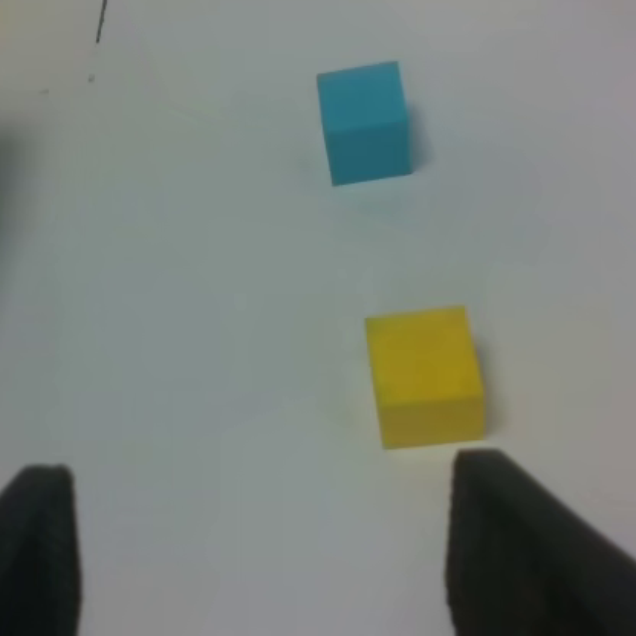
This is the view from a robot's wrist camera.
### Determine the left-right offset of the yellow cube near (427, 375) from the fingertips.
Right by 0.077 m.

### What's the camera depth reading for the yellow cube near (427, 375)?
Roughly 0.354 m.

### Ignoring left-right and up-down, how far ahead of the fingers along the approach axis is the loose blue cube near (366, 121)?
Roughly 0.326 m.

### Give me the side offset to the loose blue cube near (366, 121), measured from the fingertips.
Right by 0.066 m.

